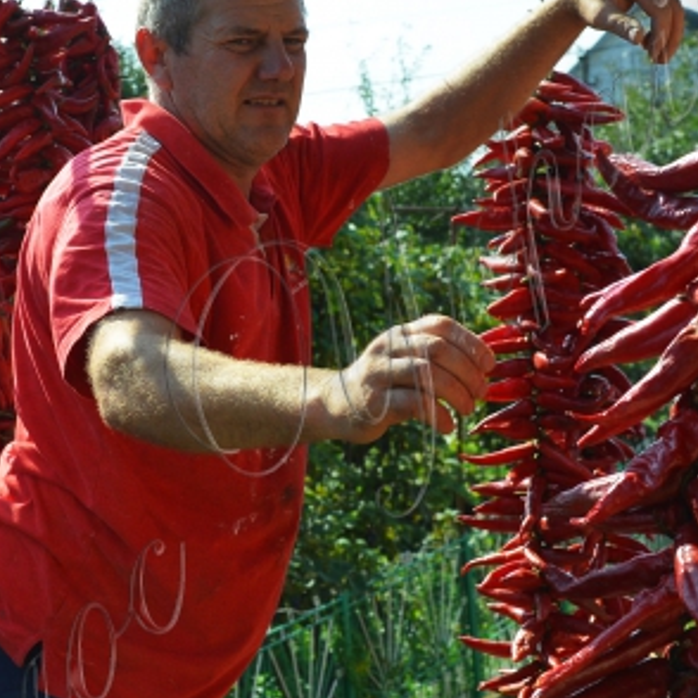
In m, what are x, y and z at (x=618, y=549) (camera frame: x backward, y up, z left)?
(-1.94, -0.25, -0.33)

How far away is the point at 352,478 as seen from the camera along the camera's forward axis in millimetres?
6451

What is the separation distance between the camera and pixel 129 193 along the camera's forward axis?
199 centimetres

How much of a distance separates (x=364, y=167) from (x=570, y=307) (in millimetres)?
444

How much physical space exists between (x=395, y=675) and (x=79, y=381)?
4654mm

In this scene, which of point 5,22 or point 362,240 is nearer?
point 5,22

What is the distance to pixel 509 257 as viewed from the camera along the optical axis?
2548 millimetres

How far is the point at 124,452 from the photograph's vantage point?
83.8 inches

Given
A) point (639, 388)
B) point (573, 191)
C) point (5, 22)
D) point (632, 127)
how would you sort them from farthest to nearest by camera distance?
point (632, 127) → point (5, 22) → point (573, 191) → point (639, 388)

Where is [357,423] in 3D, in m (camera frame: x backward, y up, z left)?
(-1.51, -0.07, -0.01)

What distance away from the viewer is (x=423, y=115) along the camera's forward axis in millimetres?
2729

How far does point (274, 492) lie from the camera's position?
225cm

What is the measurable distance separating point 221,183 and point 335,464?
4197 millimetres

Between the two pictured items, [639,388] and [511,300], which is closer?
[639,388]

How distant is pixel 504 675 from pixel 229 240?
0.86 meters

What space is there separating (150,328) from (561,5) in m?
1.08

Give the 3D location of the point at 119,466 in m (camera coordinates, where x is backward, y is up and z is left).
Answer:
(-2.13, -0.16, 0.31)

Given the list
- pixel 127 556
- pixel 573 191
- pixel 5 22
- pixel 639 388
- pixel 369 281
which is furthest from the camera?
pixel 369 281

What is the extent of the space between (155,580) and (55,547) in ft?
0.55

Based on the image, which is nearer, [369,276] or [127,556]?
[127,556]

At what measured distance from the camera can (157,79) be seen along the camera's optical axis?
2.25m

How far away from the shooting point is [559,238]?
2.54 metres

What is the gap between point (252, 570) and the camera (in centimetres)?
224
